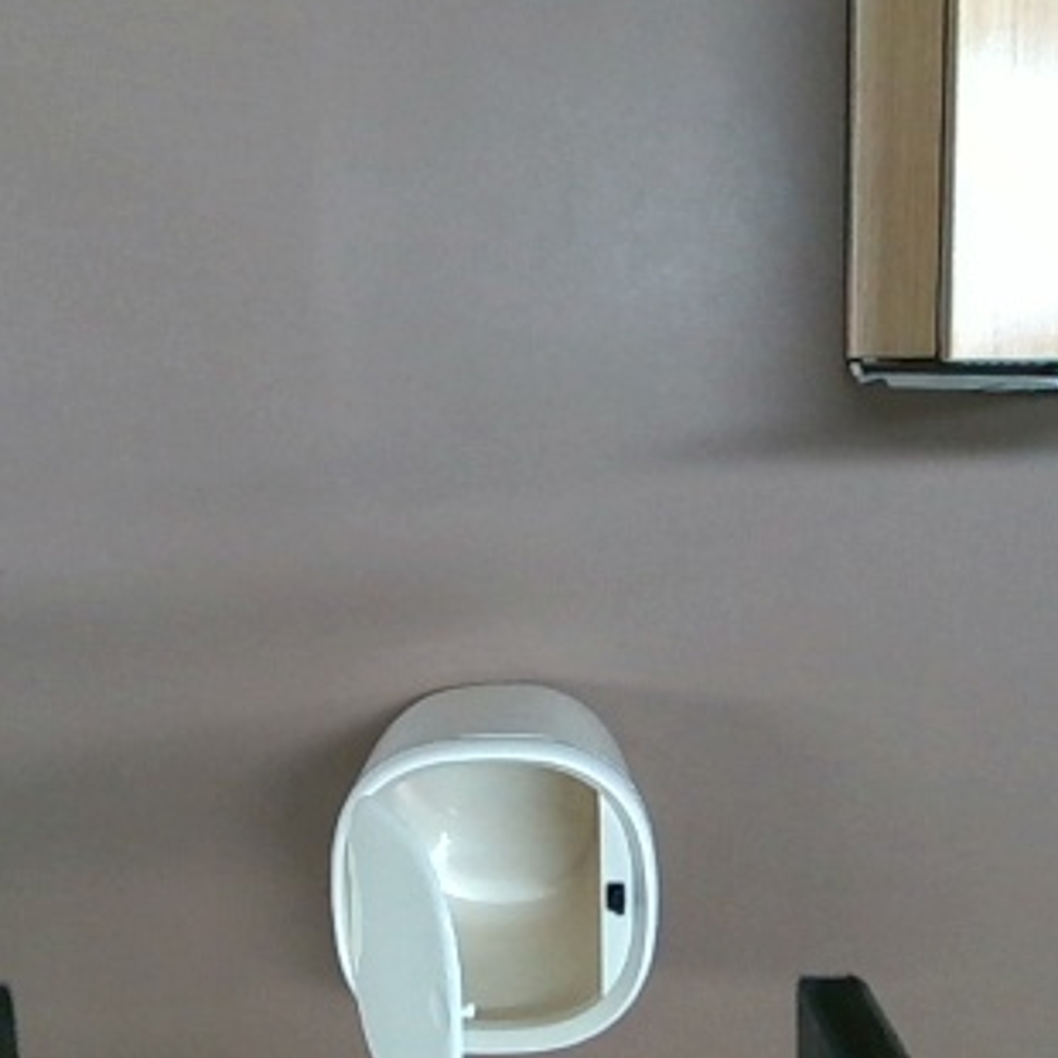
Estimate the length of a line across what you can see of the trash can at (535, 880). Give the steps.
True span ≈ 13.6 cm
Edges: (338, 946), (649, 843)
Span in the image = √((649 − 338)² + (946 − 843)²) = 328 px
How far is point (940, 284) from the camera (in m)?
0.50
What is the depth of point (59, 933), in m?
0.68
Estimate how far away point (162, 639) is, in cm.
66.5
